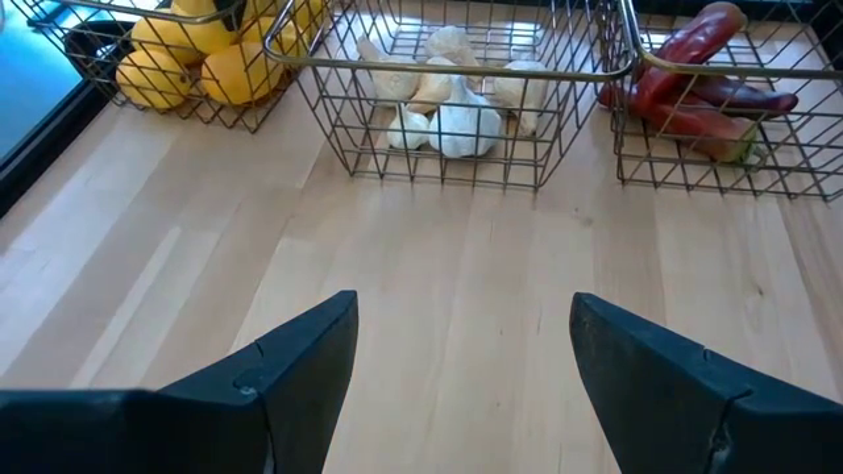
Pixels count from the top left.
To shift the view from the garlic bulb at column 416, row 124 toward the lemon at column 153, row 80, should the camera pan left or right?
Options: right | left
left
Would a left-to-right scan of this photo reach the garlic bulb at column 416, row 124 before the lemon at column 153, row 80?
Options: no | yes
no
